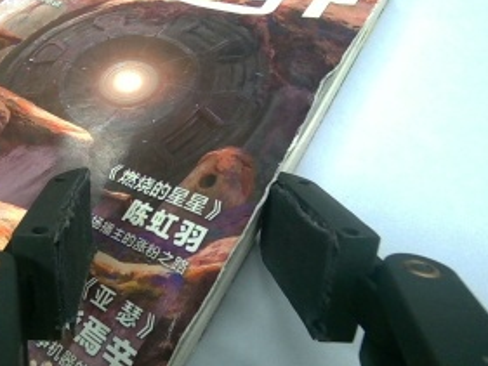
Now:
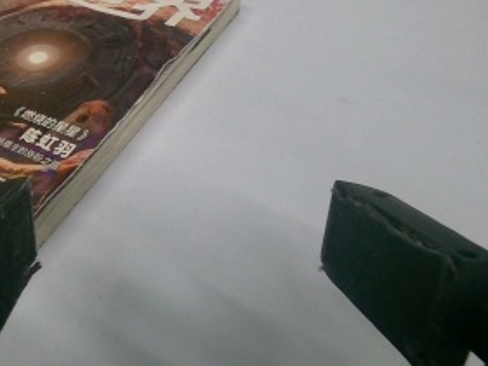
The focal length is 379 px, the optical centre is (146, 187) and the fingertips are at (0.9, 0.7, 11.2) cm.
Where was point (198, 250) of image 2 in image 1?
out of view
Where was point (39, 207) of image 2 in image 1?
[173, 347]
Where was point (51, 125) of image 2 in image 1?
[164, 195]
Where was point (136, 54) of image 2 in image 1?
[269, 68]
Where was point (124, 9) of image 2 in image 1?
[235, 1]
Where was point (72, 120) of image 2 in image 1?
[192, 184]
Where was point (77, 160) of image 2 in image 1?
[214, 257]
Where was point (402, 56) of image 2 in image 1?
out of view
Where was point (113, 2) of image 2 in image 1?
out of view
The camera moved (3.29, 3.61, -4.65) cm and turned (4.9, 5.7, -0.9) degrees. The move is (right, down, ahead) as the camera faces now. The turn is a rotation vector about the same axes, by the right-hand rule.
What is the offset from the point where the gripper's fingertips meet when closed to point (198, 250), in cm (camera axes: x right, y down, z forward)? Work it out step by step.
Match in image 1: out of view, so can't triangulate
Depth by eye ≈ 13.1 cm
Right of the camera = (x - centre x) × depth / focal length = (198 - 146) × 13.1 / 379 = 1.8 cm
Down from the camera = (y - centre y) × depth / focal length = (250 - 187) × 13.1 / 379 = 2.2 cm
From the fingertips = (right, down, depth) - fingertips = (1.8, 2.2, 13.1) - (0.9, 0.7, 11.2) = (0.9, 1.5, 1.9) cm
Is that point where the fingertips would close? no
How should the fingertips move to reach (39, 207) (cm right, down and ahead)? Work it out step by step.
Match in image 1: (173, 347)
Lens distortion: small
With the camera's turn undone = (173, 347) rotated by (-4.9, -5.7, 0.9) degrees = (133, 387)
Shift in y = 387 - 207 = 180 px
Pixels from centre = 387 - 187 = 200 px
Depth = (focal length × move down - pixels from centre × move ahead) / shift = (379 × 3.61 - 200 × (-4.65)) / 180 = (1368.19 - (-930)) / 180 = 2298.19 / 180 = 12.8 cm
Right of the camera = (x - centre x) × depth / focal length = (39 - 146) × 12.8 / 379 = -3.6 cm
Down from the camera = (y - centre y) × depth / focal length = (207 - 187) × 12.8 / 379 = 0.7 cm
From the fingertips = (right, down, depth) - fingertips = (-3.6, 0.7, 12.8) - (0.9, 0.7, 11.2) = (-4.5, 0.0, 1.6) cm
Is that point where the fingertips would close? maybe
